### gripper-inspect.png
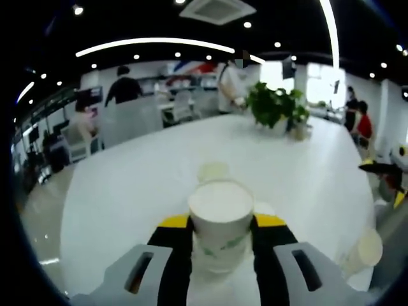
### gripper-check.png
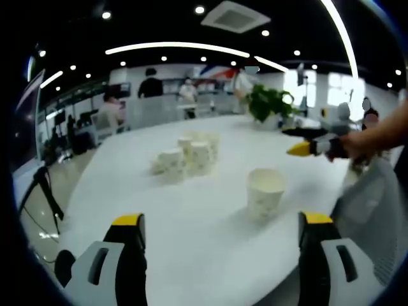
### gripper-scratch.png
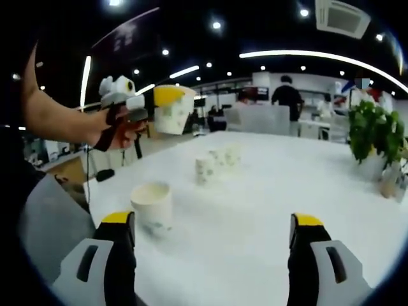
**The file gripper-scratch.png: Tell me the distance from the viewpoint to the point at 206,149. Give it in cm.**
75.5 cm

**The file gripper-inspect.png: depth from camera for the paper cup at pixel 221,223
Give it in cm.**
8.0 cm

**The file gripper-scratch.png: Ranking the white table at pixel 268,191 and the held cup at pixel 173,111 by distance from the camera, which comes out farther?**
the white table

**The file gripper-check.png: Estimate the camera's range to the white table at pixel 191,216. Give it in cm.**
23.8 cm

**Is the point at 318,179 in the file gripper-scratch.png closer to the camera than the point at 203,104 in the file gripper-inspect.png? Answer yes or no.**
yes

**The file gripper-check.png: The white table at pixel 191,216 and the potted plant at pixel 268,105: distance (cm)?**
74.0 cm

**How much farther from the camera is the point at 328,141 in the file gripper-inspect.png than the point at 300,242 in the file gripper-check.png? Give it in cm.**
60.3 cm

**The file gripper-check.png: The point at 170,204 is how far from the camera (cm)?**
26.4 cm

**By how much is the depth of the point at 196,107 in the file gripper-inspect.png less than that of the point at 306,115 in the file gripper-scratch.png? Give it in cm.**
98.8 cm

